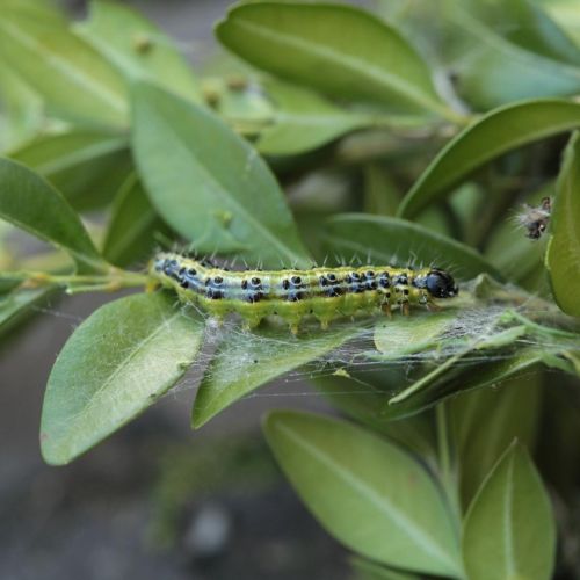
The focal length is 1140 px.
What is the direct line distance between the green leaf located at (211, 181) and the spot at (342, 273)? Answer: 0.018 metres
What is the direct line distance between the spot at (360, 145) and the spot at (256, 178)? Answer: 0.029 metres
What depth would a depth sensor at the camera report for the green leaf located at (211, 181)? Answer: 0.126 metres
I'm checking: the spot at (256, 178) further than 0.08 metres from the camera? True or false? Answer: true
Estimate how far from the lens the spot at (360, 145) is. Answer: 0.148 metres
